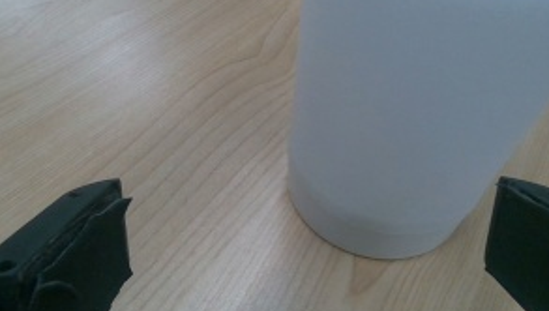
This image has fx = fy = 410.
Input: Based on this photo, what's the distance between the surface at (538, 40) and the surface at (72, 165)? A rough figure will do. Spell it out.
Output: Twenty centimetres
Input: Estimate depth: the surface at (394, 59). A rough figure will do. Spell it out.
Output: Ten centimetres
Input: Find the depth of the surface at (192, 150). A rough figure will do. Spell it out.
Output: Twenty-one centimetres
